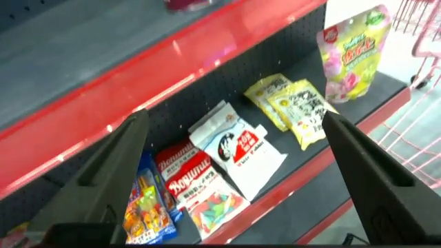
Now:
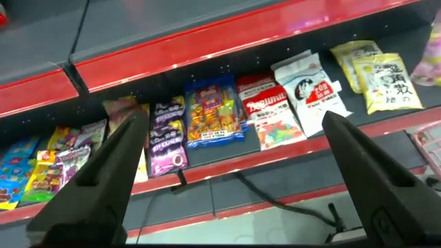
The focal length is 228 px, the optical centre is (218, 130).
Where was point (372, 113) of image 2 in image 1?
[306, 148]
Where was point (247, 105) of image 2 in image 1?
[170, 187]
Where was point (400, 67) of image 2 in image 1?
[313, 92]
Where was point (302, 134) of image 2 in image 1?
[243, 200]
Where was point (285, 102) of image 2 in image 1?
[211, 169]
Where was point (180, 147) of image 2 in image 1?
out of view
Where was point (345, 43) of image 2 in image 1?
[255, 83]
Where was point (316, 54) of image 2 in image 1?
[228, 104]
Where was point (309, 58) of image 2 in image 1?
[223, 110]
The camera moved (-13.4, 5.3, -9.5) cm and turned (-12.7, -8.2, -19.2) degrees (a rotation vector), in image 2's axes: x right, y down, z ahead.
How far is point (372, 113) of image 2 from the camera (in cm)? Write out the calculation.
Match in image 1: (306, 148)
Lens distortion: small
Without the rotation = (306, 148) rotated by (12.7, 8.2, 19.2) degrees = (341, 133)
Parallax in x = 341 - 372 = -31 px
Pixels from centre = 341 - 218 = 123 px
Depth = (focal length * move right - pixels from centre * move ahead) / parallax = (228 * (-13.4) - 123 * (-9.5)) / (-31) = (-3055.2 - (-1168.5)) / (-31) = -1886.7 / (-31) = 60.9 cm
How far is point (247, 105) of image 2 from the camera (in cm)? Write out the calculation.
Match in image 1: (170, 187)
Lens distortion: small
Without the rotation = (170, 187) rotated by (12.7, 8.2, 19.2) degrees = (197, 123)
Parallax in x = 197 - 247 = -50 px
Pixels from centre = 197 - 218 = -21 px
Depth = (focal length * move right - pixels from centre * move ahead) / parallax = (228 * (-13.4) - (-21) * (-9.5)) / (-50) = (-3055.2 - 199.5) / (-50) = -3254.7 / (-50) = 65.1 cm
